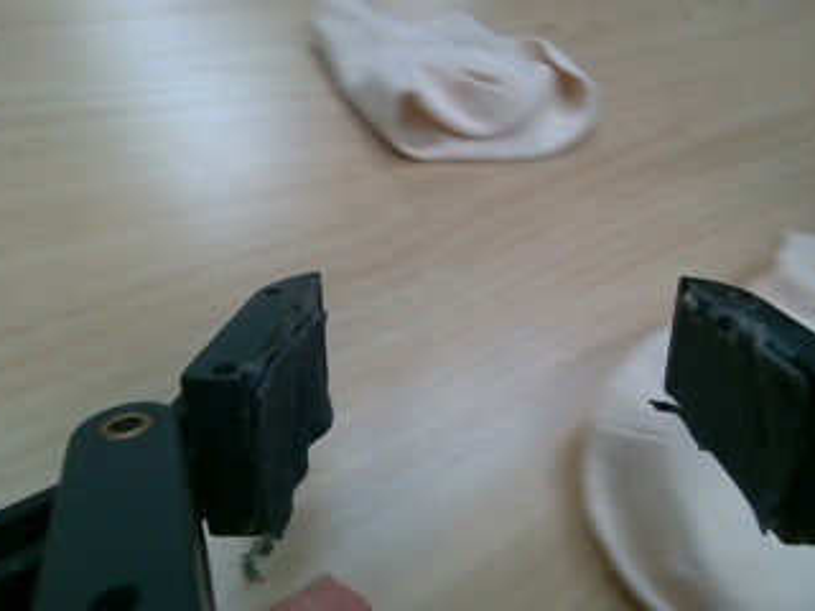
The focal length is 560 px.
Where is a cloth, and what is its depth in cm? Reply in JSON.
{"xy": [467, 95], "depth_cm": 20.4}
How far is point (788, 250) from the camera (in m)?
0.202
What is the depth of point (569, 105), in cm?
22.5
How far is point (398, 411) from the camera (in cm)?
13.5
